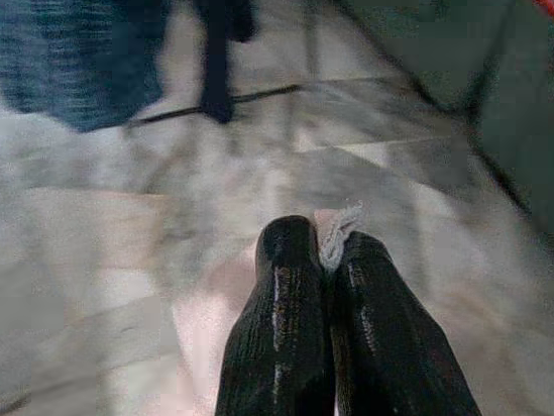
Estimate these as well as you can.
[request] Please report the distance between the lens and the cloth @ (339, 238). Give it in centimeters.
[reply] Around 8.2 centimeters
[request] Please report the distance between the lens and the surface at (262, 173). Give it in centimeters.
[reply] Around 103.6 centimeters
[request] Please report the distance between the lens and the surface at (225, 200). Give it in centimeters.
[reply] Around 97.9 centimeters
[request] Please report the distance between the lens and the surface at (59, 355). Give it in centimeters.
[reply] Around 80.2 centimeters
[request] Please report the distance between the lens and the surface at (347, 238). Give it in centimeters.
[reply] Around 8.3 centimeters
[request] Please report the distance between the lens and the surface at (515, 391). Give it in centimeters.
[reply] Around 75.8 centimeters
